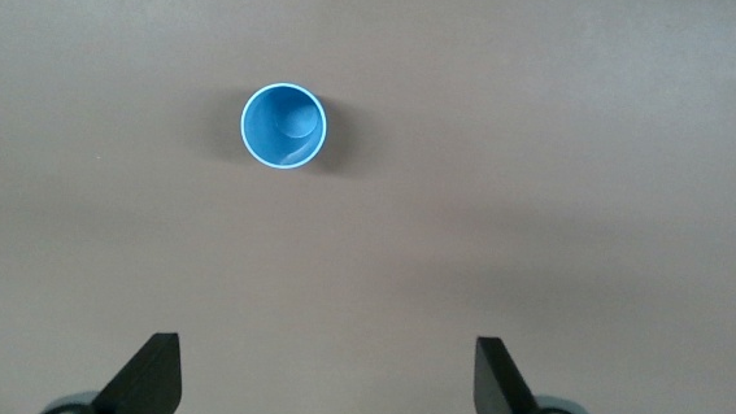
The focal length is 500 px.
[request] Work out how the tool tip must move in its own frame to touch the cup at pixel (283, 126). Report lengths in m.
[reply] Estimate: 0.077 m to the left, 0.055 m up and 0.409 m forward.
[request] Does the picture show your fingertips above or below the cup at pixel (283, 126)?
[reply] In the picture, the fingertips are below the cup at pixel (283, 126).
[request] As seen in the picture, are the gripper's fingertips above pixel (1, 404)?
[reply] Yes.
